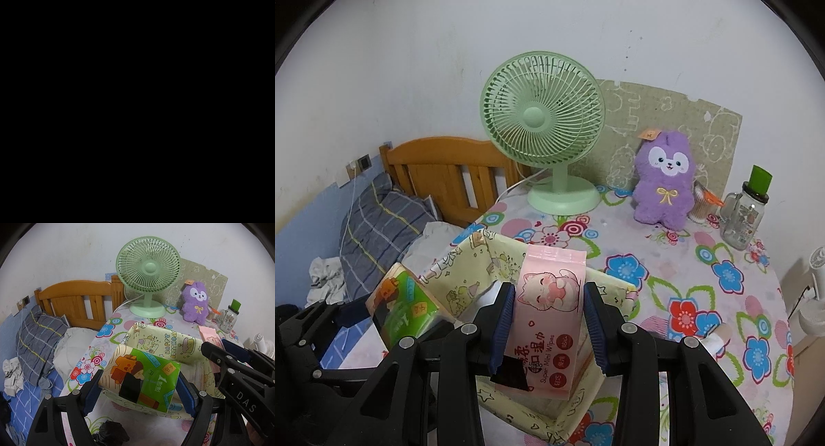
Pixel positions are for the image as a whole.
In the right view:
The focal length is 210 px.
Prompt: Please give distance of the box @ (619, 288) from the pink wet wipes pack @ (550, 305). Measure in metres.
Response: Close to 0.099 m.

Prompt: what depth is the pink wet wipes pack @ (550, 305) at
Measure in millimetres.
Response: Somewhere near 113 mm.

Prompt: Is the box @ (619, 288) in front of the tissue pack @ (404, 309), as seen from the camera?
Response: Nope.

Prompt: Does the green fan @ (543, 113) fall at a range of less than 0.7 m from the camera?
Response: Yep.

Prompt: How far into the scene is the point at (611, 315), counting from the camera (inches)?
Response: Roughly 3.4 in from the viewpoint.

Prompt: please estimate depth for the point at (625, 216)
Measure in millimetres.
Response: About 439 mm.

